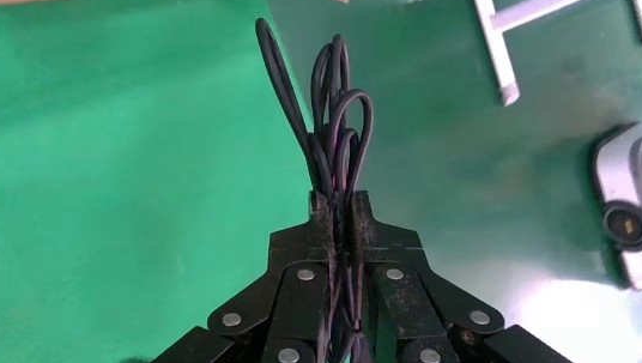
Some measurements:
- Tell me the distance from the camera to pixel 340,77. No need to be exact.
- 0.17m
- Depth-wise, pixel 175,152 or pixel 565,320: which comes first?
- Pixel 175,152
- How far away does pixel 72,104 sit from the point where this was shot? No need to be exact.
- 0.35m
- how far is pixel 565,320 from pixel 491,183 in real life
No need to be exact.
- 0.20m
- Which one's nearer, pixel 491,183 or pixel 121,235?
- Pixel 121,235
- Distance of pixel 627,61 from the lens? No need to be exact.
- 0.74m
